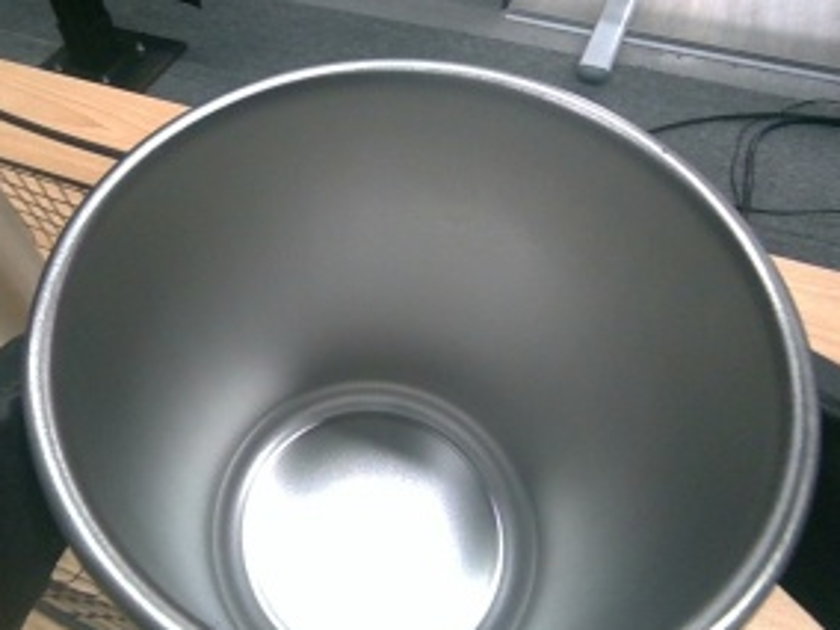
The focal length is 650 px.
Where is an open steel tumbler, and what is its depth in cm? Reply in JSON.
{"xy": [421, 383], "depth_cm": 11.5}
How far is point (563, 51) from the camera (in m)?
1.498
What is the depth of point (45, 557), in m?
0.072
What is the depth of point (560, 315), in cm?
9.4
